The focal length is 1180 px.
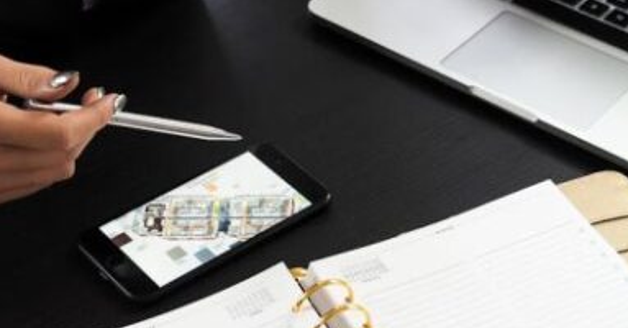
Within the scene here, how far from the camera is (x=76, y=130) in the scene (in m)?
0.76

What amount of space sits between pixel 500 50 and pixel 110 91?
1.03 feet

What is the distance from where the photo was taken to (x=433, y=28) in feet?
3.18

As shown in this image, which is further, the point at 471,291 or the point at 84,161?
the point at 84,161

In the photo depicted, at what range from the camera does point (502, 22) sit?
0.98 metres

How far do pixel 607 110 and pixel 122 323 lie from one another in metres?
0.39

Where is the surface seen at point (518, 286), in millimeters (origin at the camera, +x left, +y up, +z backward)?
(-126, -75, -733)

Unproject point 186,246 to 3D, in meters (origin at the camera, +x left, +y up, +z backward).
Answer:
(0.09, -0.06, -0.79)

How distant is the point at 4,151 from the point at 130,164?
0.13m

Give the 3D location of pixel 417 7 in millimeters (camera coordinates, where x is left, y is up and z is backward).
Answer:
(-87, 132, -995)

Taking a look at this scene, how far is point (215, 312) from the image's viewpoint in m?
0.72

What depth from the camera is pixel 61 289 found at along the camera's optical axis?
2.55 feet

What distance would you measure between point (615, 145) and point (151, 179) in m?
0.33

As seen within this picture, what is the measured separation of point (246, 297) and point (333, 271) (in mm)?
56

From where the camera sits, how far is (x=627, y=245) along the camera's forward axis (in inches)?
30.3

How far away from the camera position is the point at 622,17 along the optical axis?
3.17 feet

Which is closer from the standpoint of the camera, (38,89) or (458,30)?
(38,89)

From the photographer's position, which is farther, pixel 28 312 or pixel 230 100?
pixel 230 100

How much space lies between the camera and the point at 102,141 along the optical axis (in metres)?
0.89

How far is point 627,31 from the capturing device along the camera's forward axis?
95 centimetres

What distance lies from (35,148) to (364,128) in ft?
0.86
